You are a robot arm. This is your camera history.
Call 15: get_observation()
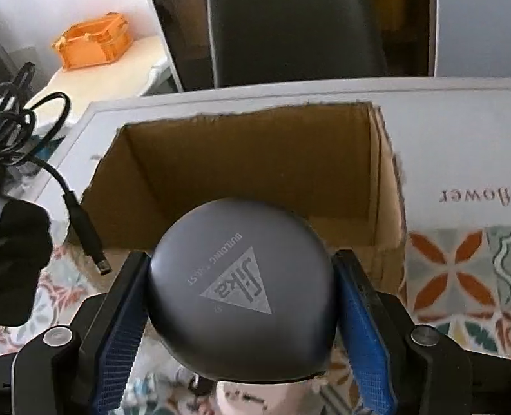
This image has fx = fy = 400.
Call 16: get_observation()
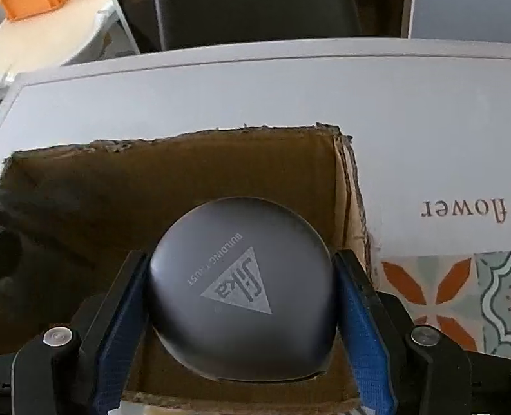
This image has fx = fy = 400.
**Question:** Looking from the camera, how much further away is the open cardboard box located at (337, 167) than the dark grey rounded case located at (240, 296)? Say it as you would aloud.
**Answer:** twelve centimetres

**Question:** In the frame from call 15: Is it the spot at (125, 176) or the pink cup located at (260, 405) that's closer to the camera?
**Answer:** the pink cup located at (260, 405)

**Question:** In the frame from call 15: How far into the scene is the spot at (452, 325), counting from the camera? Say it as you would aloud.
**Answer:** thirty-two centimetres

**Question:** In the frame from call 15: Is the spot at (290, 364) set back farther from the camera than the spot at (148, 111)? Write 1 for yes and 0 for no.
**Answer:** 0

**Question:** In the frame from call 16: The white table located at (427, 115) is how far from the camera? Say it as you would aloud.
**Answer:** forty centimetres

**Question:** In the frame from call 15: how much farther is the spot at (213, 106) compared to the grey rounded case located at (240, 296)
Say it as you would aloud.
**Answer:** fifty-three centimetres

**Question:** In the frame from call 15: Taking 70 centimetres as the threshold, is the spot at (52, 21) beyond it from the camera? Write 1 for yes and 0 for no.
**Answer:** 1

